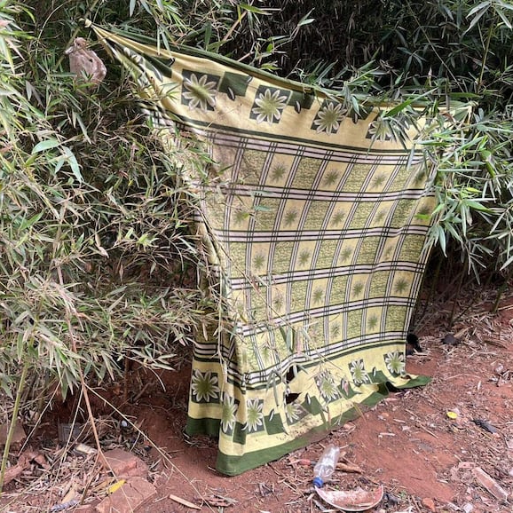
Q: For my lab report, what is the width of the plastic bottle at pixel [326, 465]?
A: 0.07 m.
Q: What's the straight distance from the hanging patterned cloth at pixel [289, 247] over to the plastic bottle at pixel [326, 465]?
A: 0.89 m.
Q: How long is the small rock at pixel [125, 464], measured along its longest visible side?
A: 0.18 m.
